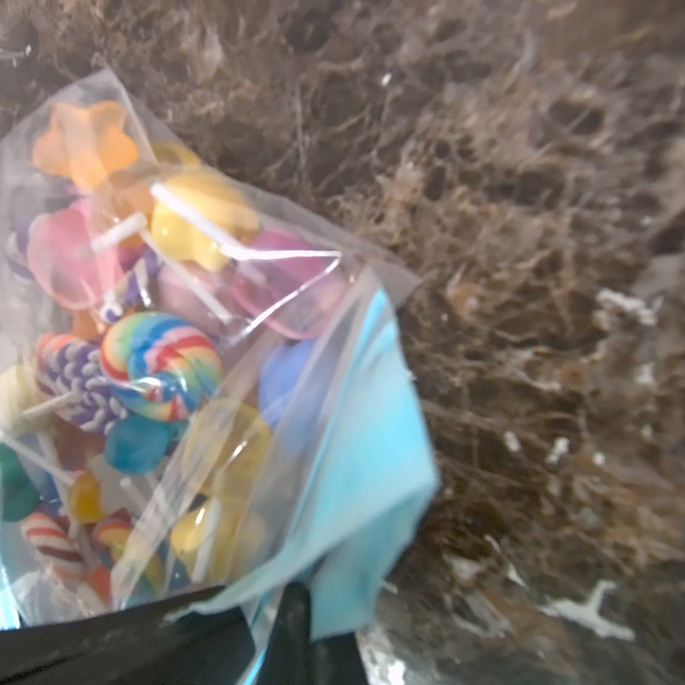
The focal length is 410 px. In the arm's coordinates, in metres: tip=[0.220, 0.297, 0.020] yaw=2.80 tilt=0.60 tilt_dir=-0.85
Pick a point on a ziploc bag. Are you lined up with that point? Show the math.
Ziploc bag: at (168, 303)
Where the gripper would land, going straight down: (336, 574)
Error right in the picture ≈ -0.038 m
Error up in the picture ≈ 0.063 m
Picture right, in the arm's axes = (cos(yaw), sin(yaw)) = (cos(2.80), sin(2.80)) = (-0.942, 0.335)
Picture up, in the arm's axes = (-sin(yaw), cos(yaw)) = (-0.335, -0.942)
Move = error right × picture right + error up × picture up = -0.038 × (-0.942, 0.335) + 0.063 × (-0.335, -0.942) = (0.015, -0.072) m
New position = tip + move = (0.220, 0.297) + (0.015, -0.072) = (0.235, 0.225) m
Length of the move = √(0.015² + (-0.072)²) = 0.074 m
Lined up (within 0.02 m)? 0.074 ≥ 0.02, so no
